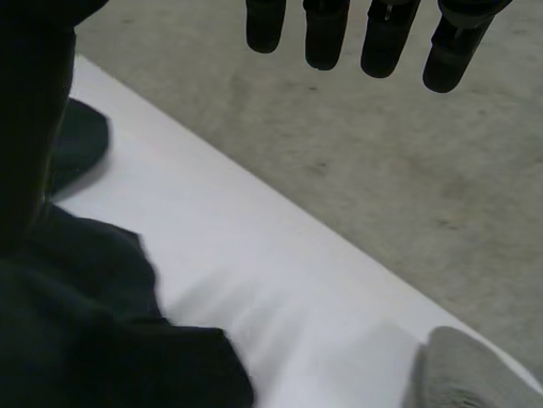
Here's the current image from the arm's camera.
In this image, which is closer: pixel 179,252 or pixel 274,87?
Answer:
pixel 179,252
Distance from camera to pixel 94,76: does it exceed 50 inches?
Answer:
no
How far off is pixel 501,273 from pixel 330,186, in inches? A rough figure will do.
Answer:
11
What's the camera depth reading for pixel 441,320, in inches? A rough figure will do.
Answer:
24
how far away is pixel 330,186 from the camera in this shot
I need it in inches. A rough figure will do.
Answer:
27
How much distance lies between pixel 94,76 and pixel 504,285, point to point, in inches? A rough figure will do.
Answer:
29
